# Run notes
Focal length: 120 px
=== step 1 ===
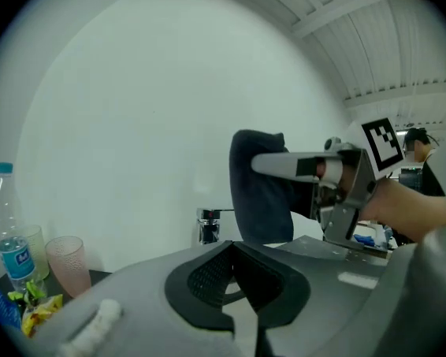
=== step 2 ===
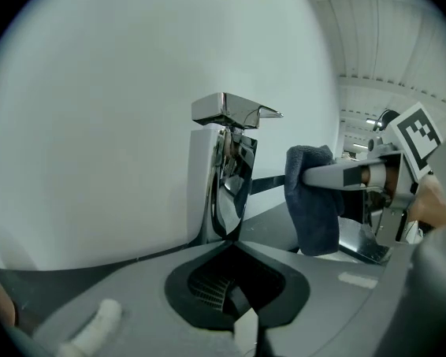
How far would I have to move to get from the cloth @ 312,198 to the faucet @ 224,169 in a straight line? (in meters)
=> 0.125m.
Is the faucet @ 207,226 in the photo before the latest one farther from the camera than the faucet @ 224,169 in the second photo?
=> Yes.
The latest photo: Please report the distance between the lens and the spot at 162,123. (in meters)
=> 0.116m.
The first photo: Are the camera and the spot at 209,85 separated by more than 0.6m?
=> No.
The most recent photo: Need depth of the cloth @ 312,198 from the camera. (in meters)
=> 0.130m.
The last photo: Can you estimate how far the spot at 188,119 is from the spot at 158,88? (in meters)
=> 0.048m.
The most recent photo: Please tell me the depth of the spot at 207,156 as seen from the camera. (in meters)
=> 0.092m.
